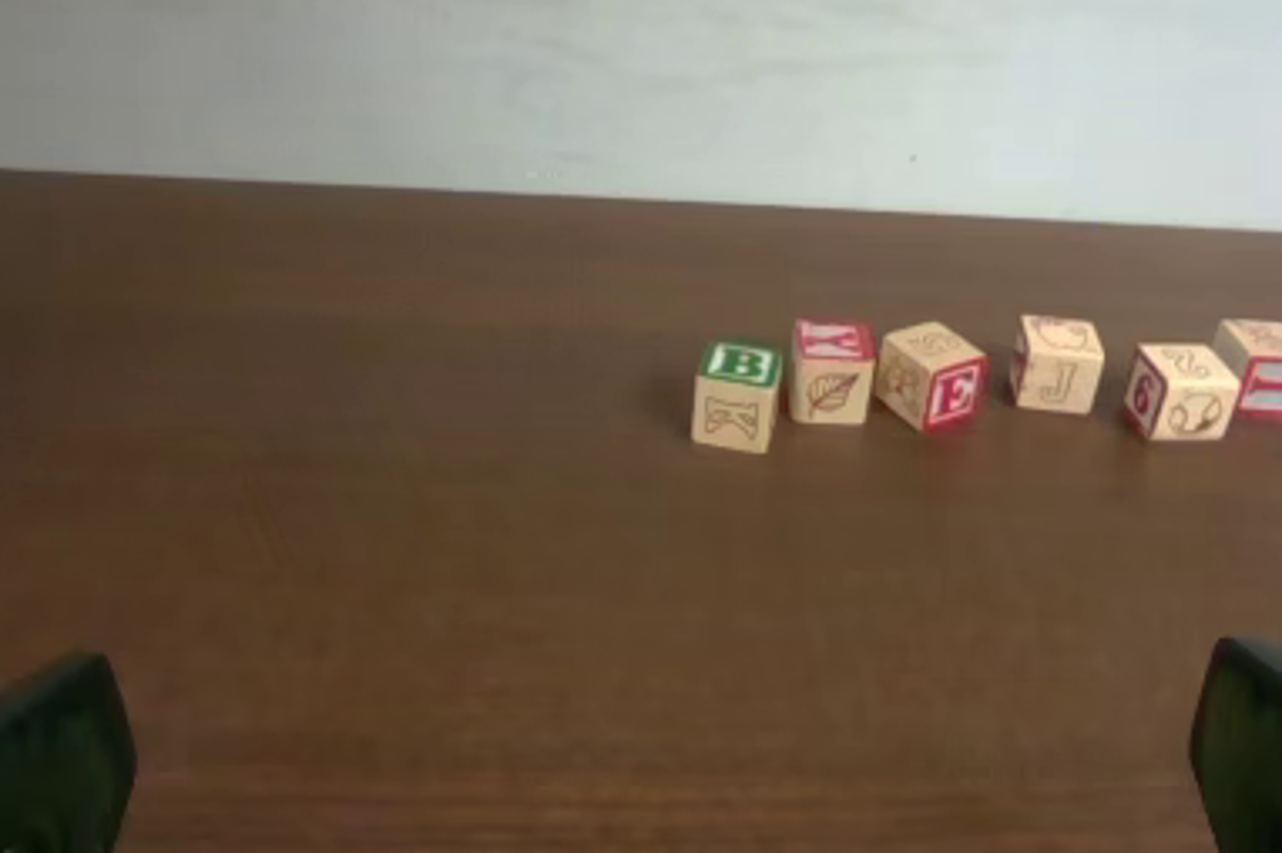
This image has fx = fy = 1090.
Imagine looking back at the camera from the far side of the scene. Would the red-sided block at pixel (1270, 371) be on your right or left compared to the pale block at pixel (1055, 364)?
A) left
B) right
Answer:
A
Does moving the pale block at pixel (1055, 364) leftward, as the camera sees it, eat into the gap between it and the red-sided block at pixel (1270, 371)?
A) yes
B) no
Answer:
B
